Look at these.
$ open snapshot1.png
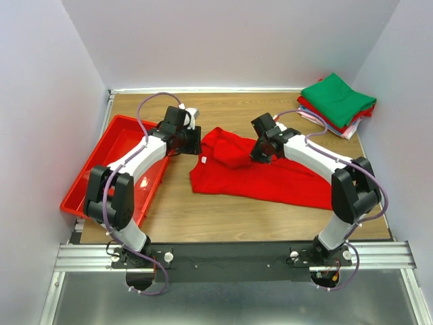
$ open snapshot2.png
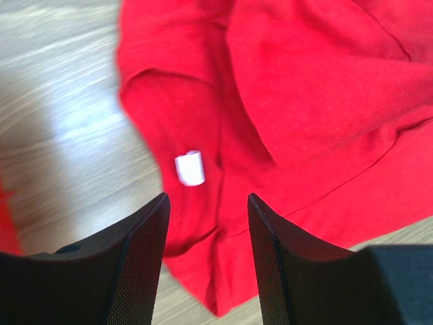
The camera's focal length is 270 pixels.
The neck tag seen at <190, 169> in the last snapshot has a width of 0.8 in.
